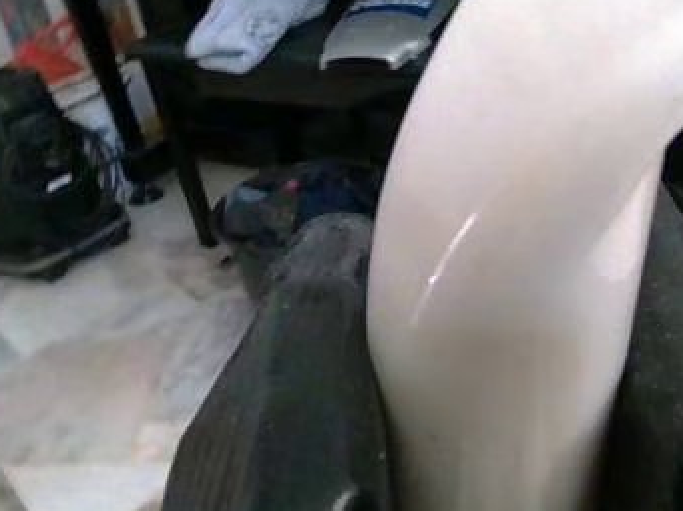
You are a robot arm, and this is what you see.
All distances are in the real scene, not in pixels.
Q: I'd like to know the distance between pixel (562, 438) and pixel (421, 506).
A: 14mm
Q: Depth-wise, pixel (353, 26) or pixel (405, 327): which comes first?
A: Pixel (405, 327)
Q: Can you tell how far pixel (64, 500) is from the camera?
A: 1106mm
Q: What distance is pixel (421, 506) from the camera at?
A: 69mm
